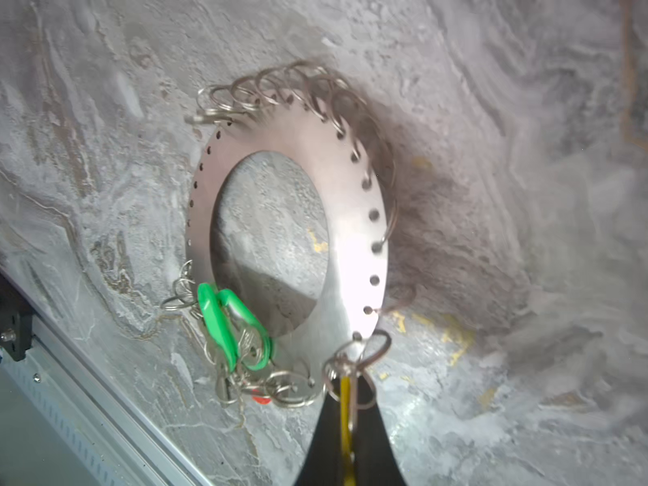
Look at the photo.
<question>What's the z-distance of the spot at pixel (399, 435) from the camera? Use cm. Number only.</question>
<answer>14.2</answer>
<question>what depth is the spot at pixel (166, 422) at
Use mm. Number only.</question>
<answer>239</answer>
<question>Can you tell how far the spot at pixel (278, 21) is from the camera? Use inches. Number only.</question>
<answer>5.2</answer>
